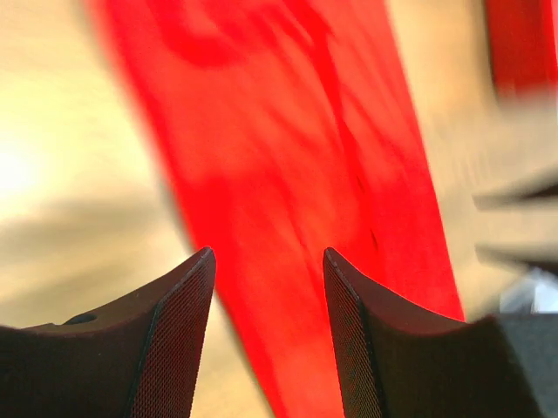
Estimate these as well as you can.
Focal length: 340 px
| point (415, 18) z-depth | 36.3 centimetres |
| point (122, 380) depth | 6.4 centimetres |
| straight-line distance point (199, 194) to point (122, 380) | 17.9 centimetres |
